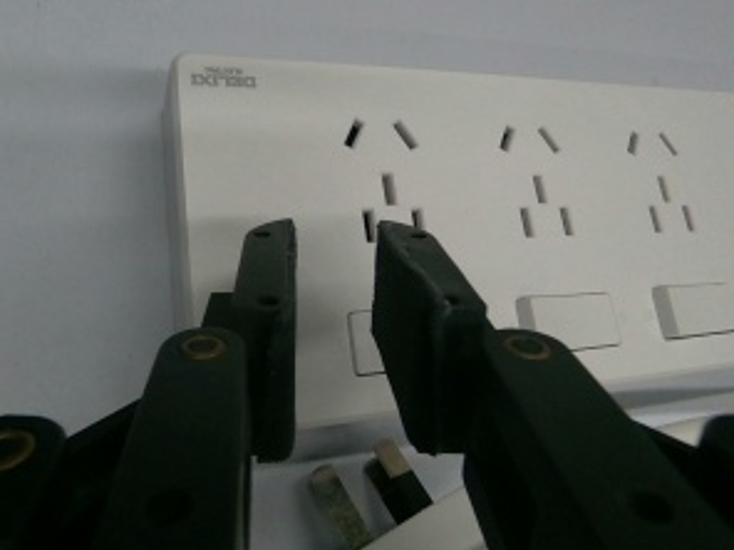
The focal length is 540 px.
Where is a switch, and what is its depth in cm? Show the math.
Position in the image: (700, 310)
Edges: (695, 286), (698, 336)
Size in pixels = √((698 − 695)² + (336 − 286)²) = 50 px
True size ≈ 1.4 cm
Depth = focal length × true size ÷ size in pixels = 540 × 1.4 ÷ 50 = 15.1 cm
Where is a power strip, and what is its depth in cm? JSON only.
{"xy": [618, 204], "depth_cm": 14.8}
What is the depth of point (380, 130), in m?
0.133
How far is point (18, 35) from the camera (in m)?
0.140
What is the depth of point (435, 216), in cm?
13.1
